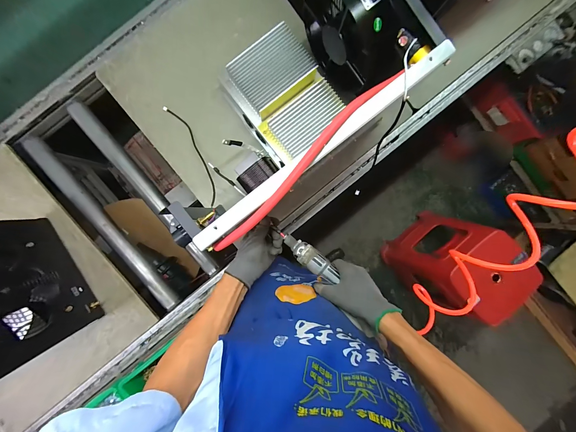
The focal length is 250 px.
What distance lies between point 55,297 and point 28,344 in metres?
0.119

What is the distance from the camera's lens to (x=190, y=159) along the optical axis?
0.662m

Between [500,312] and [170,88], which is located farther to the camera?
[500,312]

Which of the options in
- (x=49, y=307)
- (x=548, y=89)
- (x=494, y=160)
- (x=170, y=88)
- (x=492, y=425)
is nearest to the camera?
(x=492, y=425)

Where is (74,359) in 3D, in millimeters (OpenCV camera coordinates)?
(-561, 378, 666)

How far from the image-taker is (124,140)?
1.037 m

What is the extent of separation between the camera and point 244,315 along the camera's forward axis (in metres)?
0.450

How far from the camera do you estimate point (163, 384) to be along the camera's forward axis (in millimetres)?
339

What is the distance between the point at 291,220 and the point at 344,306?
282mm

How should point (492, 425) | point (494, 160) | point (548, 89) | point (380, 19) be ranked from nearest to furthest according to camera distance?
point (492, 425)
point (380, 19)
point (548, 89)
point (494, 160)

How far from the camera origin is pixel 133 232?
886 millimetres

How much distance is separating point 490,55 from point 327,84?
489 millimetres

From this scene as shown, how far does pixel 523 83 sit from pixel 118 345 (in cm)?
158.6

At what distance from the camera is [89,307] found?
0.621 m

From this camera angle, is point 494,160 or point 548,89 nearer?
point 548,89

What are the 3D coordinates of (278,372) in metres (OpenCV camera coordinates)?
(-0.011, 0.165, 0.268)

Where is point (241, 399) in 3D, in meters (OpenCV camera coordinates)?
(-0.043, 0.168, 0.231)

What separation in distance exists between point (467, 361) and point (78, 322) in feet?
6.213

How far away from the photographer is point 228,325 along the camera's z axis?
1.469 ft

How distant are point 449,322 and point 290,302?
1.472 meters

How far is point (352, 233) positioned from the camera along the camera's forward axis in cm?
143.2

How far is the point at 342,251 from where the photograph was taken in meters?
1.443

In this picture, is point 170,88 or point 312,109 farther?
point 170,88
